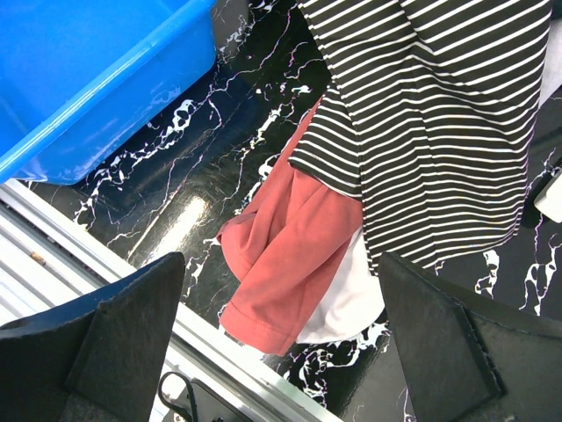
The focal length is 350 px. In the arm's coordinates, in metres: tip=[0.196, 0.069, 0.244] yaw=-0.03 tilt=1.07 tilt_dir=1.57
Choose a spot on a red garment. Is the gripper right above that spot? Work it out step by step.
Red garment: pixel (285, 245)
Going straight down, the gripper lands at: (294, 272)
Gap right in the picture ~ -0.009 m
Gap up in the picture ~ 0.026 m
Picture right, in the arm's axes = (cos(yaw), sin(yaw)) = (cos(-0.03), sin(-0.03)) = (1.000, -0.030)
Picture up, in the arm's axes = (-sin(yaw), cos(yaw)) = (0.030, 1.000)
Move = gap right * picture right + gap up * picture up = -0.009 * (1.000, -0.030) + 0.026 * (0.030, 1.000) = (-0.008, 0.026) m
New position = tip + move = (0.196, 0.069) + (-0.008, 0.026) = (0.188, 0.095) m
Distance to move = sqrt((-0.008)**2 + 0.026**2) = 0.027 m
Lined up (within 0.02 m)? 0.027 >= 0.02, so no
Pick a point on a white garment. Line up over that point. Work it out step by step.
White garment: pixel (352, 303)
Going straight down, the gripper lands at: (294, 272)
Gap right in the picture ~ 0.059 m
Gap up in the picture ~ -0.032 m
Picture right, in the arm's axes = (cos(yaw), sin(yaw)) = (cos(-0.03), sin(-0.03)) = (1.000, -0.030)
Picture up, in the arm's axes = (-sin(yaw), cos(yaw)) = (0.030, 1.000)
Move = gap right * picture right + gap up * picture up = 0.059 * (1.000, -0.030) + (-0.032) * (0.030, 1.000) = (0.058, -0.034) m
New position = tip + move = (0.196, 0.069) + (0.058, -0.034) = (0.254, 0.035) m
Distance to move = sqrt(0.058**2 + (-0.034)**2) = 0.067 m
Already lined up (within 0.02 m)? 0.067 >= 0.02, so no
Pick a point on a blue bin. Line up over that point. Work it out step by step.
Blue bin: pixel (92, 68)
Going straight down, the gripper lands at: (294, 272)
Gap right in the picture ~ -0.259 m
Gap up in the picture ~ 0.262 m
Picture right, in the arm's axes = (cos(yaw), sin(yaw)) = (cos(-0.03), sin(-0.03)) = (1.000, -0.030)
Picture up, in the arm's axes = (-sin(yaw), cos(yaw)) = (0.030, 1.000)
Move = gap right * picture right + gap up * picture up = -0.259 * (1.000, -0.030) + 0.262 * (0.030, 1.000) = (-0.251, 0.270) m
New position = tip + move = (0.196, 0.069) + (-0.251, 0.270) = (-0.055, 0.339) m
Distance to move = sqrt((-0.251)**2 + 0.270**2) = 0.369 m
Already lined up (within 0.02 m)? 0.369 >= 0.02, so no
